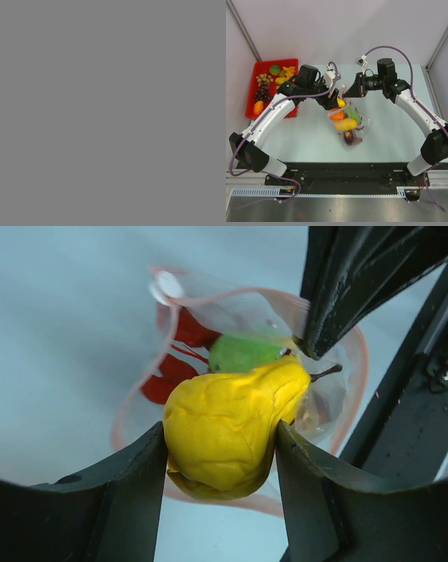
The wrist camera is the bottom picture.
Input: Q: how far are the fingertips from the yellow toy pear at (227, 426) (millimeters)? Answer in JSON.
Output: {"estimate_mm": 24}
